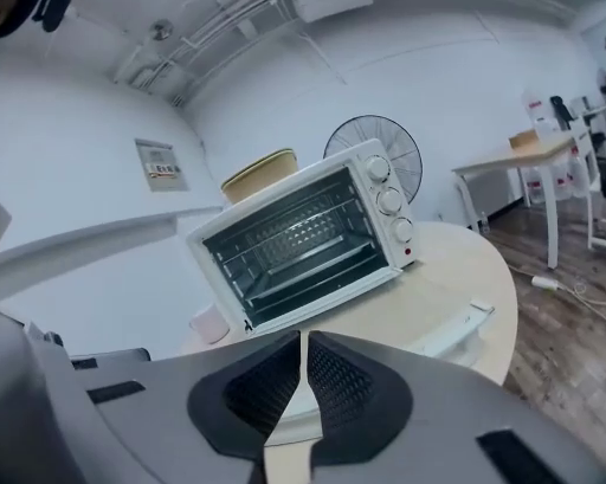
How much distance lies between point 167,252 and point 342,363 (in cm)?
159.2

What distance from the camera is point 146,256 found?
3.456 ft

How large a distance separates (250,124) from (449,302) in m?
2.225

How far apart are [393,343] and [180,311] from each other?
1.452 meters

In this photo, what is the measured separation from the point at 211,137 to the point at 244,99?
1.951ft

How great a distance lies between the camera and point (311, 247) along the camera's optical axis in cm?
57.3

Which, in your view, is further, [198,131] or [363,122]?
[198,131]

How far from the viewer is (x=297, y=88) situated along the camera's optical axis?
156.8 cm

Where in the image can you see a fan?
(404,154)

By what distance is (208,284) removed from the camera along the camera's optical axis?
0.334 metres

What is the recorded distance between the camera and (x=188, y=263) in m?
1.372

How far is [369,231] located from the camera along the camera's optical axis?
0.357 m

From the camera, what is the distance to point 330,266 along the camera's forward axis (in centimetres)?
38.4

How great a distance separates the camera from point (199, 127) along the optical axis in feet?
6.069

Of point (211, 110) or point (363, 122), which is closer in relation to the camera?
point (363, 122)

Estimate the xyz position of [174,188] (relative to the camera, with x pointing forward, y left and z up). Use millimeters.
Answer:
(1376, 1150, 477)

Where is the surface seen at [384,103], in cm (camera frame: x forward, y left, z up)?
(144.4, -81.0, 140.5)

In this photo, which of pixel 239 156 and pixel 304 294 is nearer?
pixel 304 294
